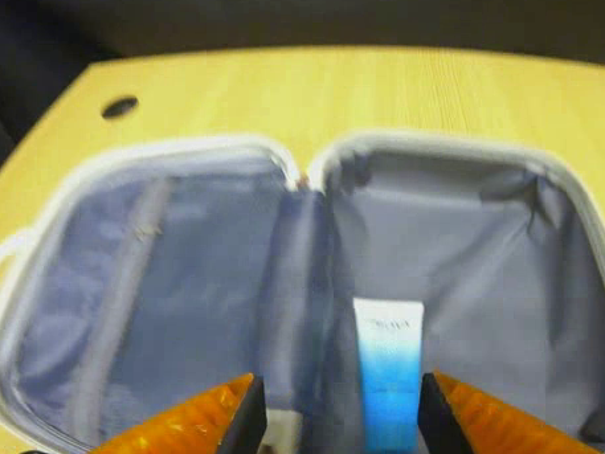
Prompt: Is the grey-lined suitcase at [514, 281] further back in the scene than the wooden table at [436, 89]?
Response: No.

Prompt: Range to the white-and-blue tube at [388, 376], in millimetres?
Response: 231

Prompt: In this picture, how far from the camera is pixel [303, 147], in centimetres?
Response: 40.5

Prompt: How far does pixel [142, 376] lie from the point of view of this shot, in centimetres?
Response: 22.5

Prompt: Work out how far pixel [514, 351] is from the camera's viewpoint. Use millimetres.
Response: 246

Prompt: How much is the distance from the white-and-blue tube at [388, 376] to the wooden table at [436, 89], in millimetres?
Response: 383

